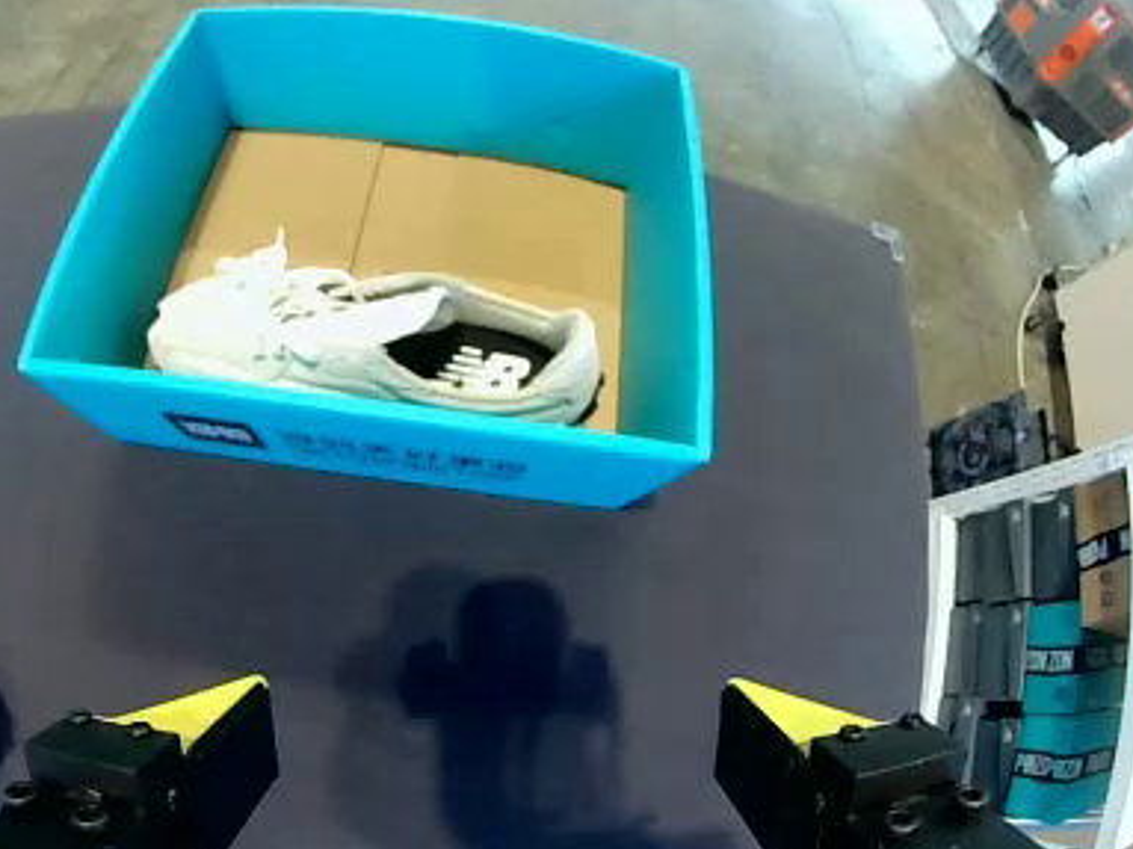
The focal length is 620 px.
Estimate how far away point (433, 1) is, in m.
1.581
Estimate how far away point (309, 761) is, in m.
0.363
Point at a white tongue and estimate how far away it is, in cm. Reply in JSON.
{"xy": [383, 320], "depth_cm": 31.7}
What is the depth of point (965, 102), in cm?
202.8
